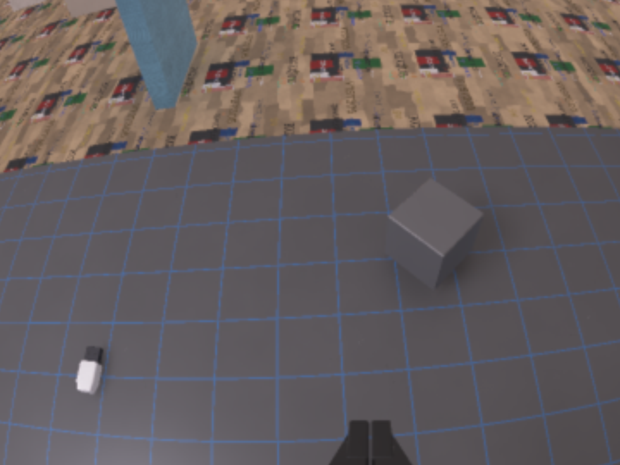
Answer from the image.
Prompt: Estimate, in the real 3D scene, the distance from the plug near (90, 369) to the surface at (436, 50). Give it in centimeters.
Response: 152.9 centimeters.

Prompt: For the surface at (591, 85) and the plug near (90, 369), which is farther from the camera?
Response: The surface at (591, 85).

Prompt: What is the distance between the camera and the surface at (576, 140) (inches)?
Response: 14.5 inches.

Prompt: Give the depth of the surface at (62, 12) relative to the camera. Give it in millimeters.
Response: 2097 millimeters.

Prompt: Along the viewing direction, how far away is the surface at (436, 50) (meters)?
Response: 1.482 meters.

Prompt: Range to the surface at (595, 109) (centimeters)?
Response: 126.1 centimeters.

